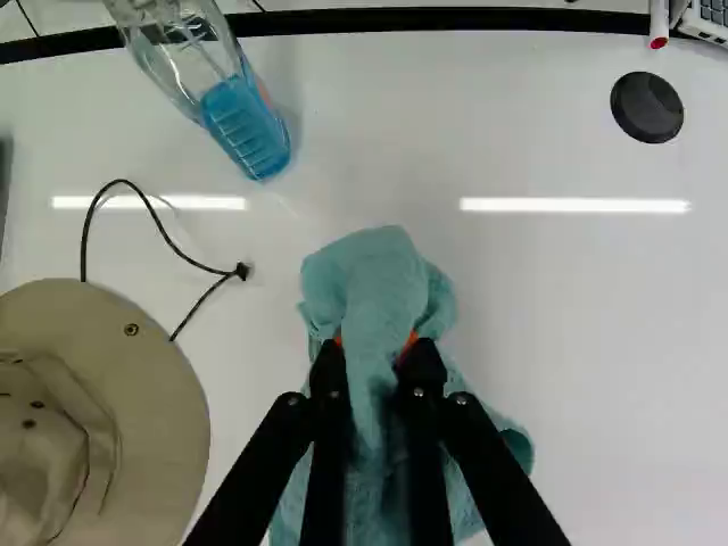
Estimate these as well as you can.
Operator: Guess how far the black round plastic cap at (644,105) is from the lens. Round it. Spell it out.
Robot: thirty centimetres
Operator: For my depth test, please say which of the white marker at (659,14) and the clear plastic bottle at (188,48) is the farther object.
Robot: the white marker
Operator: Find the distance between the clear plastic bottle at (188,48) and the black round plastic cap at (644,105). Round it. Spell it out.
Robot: forty-five centimetres
